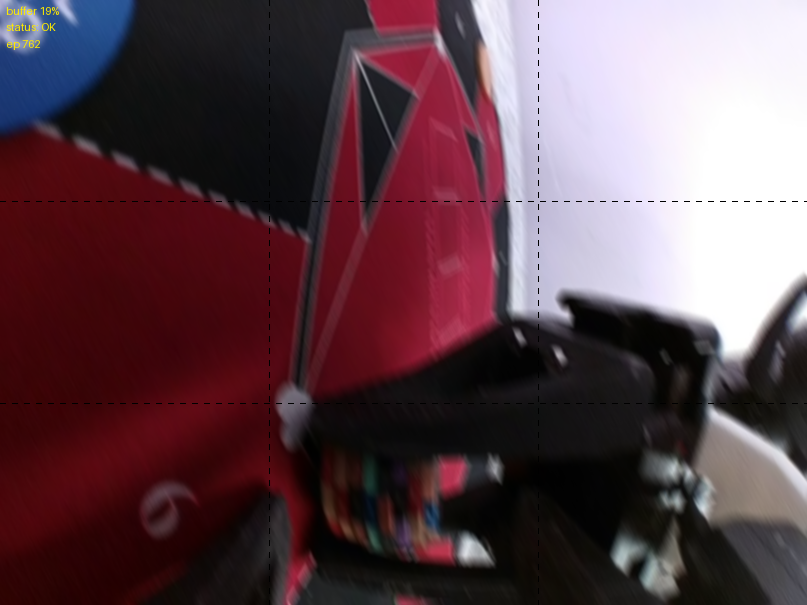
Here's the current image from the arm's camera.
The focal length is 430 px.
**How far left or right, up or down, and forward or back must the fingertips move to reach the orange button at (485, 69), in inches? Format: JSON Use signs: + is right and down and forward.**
{"right_in": 2.8, "down_in": -4.7, "forward_in": 12.1}

